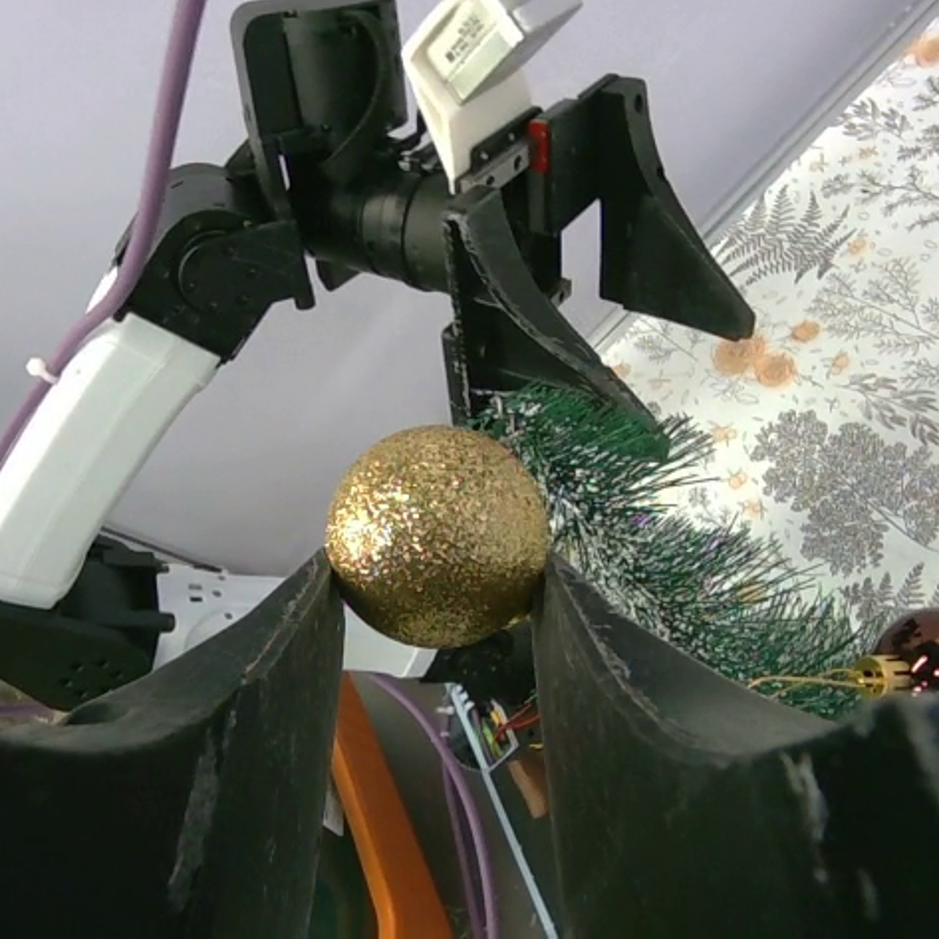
The gold glitter bauble has a width of 0.035 meters.
The gold glitter bauble sits 0.118 meters from the camera.
